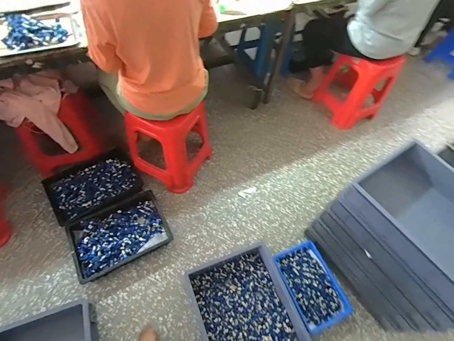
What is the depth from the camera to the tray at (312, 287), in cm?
127.4
